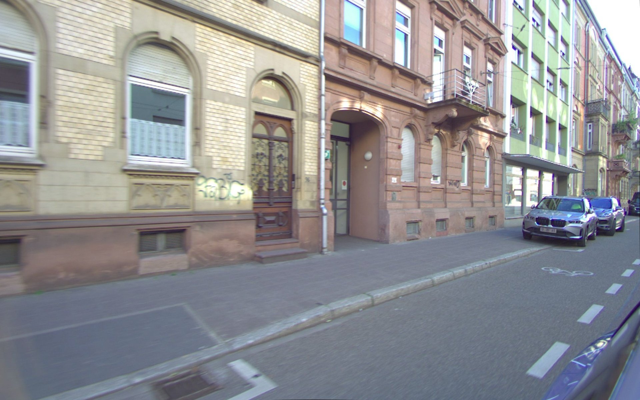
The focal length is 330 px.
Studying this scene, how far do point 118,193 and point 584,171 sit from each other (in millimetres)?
32949

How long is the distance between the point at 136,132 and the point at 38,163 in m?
1.49

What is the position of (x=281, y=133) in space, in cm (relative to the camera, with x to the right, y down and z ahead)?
(-89, -159, 869)

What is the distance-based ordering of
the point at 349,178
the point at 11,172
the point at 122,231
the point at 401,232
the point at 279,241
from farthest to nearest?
the point at 349,178
the point at 401,232
the point at 279,241
the point at 122,231
the point at 11,172

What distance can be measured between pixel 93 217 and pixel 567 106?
27.6 m

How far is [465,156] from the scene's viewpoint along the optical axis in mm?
13168

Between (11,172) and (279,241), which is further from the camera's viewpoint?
(279,241)

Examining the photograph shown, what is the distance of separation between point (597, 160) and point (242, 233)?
104 ft

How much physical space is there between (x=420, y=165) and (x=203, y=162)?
7.54m

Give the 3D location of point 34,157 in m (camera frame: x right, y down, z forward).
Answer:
(-3.96, -0.52, 4.66)

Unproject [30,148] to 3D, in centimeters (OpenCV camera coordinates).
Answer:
(-419, -68, 486)

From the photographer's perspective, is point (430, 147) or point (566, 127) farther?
point (566, 127)

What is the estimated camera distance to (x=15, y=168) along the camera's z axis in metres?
4.57

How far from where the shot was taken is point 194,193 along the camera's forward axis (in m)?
6.21

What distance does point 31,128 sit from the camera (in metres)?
4.88

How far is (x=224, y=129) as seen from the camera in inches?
258

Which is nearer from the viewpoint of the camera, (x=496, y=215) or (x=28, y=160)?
(x=28, y=160)

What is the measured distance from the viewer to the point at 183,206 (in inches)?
239

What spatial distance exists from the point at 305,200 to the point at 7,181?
17.2ft

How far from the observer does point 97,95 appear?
5.16 metres

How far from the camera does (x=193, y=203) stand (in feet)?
20.4

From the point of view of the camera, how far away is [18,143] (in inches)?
190

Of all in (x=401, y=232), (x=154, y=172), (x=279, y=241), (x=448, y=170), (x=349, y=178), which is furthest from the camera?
(x=448, y=170)
